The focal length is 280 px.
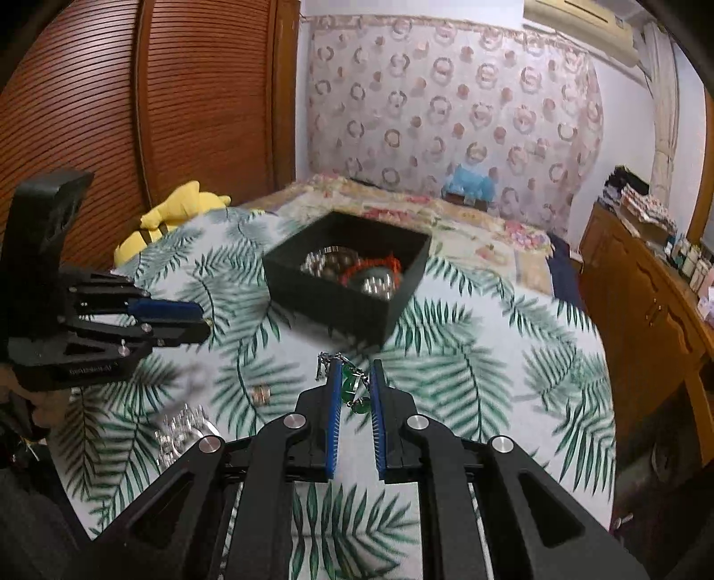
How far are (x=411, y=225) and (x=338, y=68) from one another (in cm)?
163.2

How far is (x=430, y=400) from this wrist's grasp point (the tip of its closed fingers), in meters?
0.099

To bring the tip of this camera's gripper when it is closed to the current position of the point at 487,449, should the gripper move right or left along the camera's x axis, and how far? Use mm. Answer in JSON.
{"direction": "right", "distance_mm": 37}

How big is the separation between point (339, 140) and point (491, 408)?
2.288m

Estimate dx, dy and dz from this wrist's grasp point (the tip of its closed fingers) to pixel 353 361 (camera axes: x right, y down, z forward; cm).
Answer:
(-0.3, 1.4, 9.7)

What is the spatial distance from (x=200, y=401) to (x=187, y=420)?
0.020 metres

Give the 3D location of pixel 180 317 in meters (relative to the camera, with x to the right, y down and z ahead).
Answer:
(-0.131, 0.013, 0.176)

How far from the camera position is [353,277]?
284 millimetres

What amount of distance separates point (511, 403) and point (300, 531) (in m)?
0.187

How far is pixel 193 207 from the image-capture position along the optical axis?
2.124 ft

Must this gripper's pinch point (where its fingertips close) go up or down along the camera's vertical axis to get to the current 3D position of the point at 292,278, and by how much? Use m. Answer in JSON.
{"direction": "up", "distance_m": 0.056}

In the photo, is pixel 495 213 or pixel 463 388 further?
pixel 495 213

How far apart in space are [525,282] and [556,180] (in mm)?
1276

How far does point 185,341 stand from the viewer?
0.524 feet

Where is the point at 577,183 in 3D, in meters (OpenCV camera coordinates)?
(1.583, -0.838, 1.344)

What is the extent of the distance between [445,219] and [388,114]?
1.160 m

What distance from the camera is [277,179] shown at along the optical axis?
1394mm

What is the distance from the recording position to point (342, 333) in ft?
0.820

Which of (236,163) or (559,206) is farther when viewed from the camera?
(559,206)

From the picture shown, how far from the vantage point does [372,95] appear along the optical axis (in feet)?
5.423

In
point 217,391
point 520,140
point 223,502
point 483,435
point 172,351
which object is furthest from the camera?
point 520,140

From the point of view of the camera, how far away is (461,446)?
66 millimetres

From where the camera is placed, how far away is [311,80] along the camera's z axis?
1.713 meters

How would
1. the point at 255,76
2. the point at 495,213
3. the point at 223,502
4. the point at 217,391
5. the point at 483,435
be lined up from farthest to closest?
the point at 495,213 > the point at 255,76 > the point at 217,391 > the point at 483,435 > the point at 223,502

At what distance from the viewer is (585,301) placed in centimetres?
138.8

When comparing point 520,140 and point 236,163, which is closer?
point 236,163

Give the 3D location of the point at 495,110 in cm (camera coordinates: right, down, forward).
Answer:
(96.8, -132.0, 138.6)
